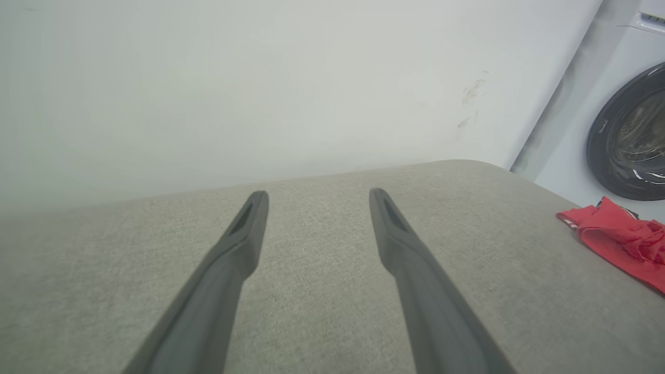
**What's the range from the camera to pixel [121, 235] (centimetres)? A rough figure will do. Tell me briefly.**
Pixel [121, 235] is at a depth of 21 cm.

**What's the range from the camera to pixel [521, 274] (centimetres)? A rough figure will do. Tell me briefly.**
Pixel [521, 274] is at a depth of 23 cm.

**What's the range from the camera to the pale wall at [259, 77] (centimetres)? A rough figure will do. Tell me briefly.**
The pale wall at [259, 77] is at a depth of 41 cm.

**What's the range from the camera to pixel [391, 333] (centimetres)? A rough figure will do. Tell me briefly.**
Pixel [391, 333] is at a depth of 17 cm.

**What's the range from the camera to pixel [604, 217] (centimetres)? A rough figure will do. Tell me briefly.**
Pixel [604, 217] is at a depth of 32 cm.

